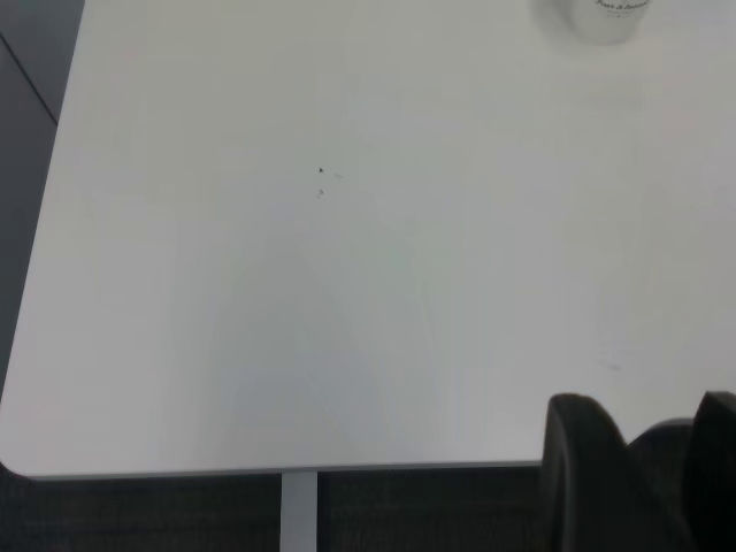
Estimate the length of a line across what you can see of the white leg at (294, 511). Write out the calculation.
Actual size: about 5.8 cm
Endpoints: (281, 511), (316, 511)
Size in pixels = 316 - 281 = 35 px
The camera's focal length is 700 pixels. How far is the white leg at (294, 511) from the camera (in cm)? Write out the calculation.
Distance from the camera = focal length * actual size / size in pixels = 700 * 5.8 / 35 = 116.0 cm
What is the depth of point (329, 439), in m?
0.466
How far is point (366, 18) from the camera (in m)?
0.637
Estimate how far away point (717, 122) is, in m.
0.578
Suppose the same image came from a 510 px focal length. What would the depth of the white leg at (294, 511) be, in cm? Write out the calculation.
Distance from the camera = focal length * actual size / size in pixels = 510 * 5.8 / 35 = 84.5 cm
